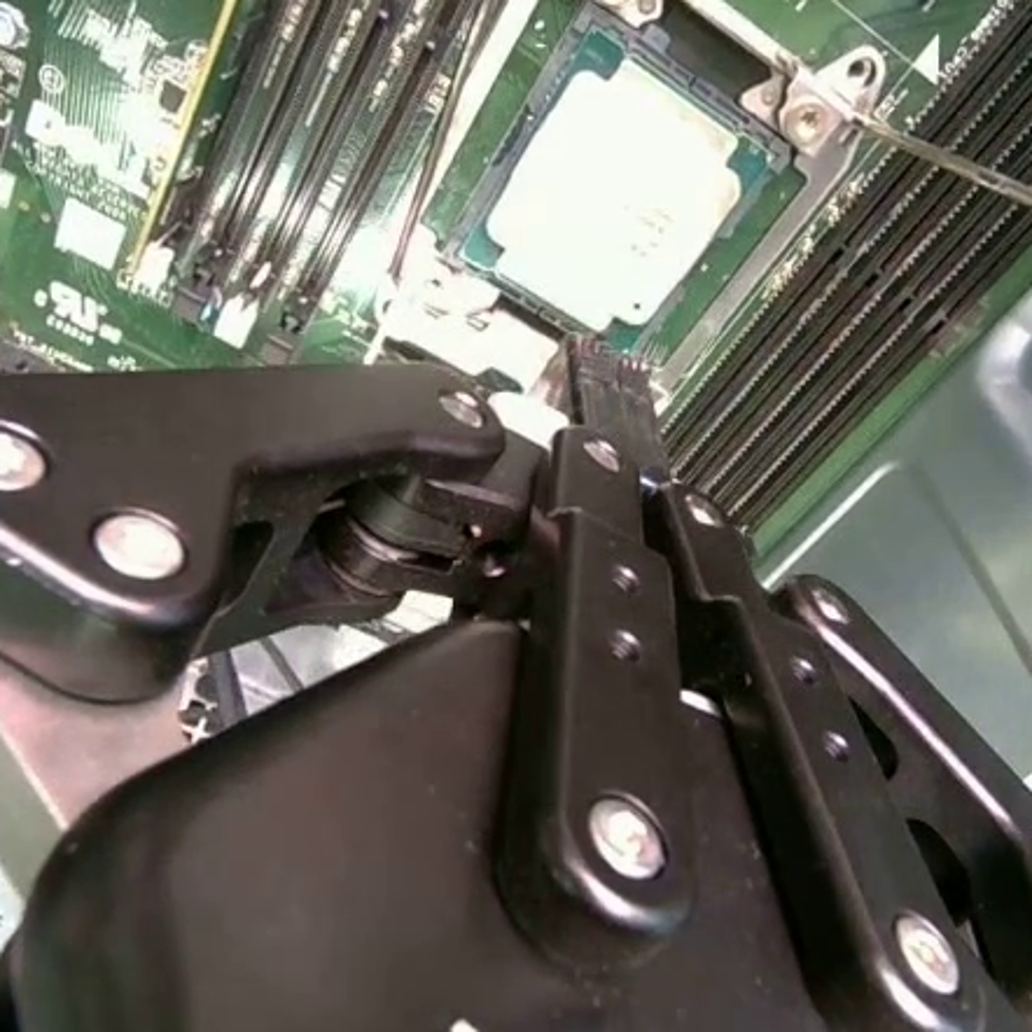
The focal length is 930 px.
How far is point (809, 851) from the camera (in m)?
0.079
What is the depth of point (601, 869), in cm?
6.4
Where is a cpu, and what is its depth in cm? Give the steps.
Location: (619, 199)
Edge pixels: (549, 299), (681, 101)
Span in pixels = √((681 − 549)² + (299 − 101)²) = 238 px
True span ≈ 4.8 cm
Depth = focal length × true span ÷ span in pixels = 930 × 4.8 ÷ 238 = 18.8 cm
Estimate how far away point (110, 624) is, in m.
0.068
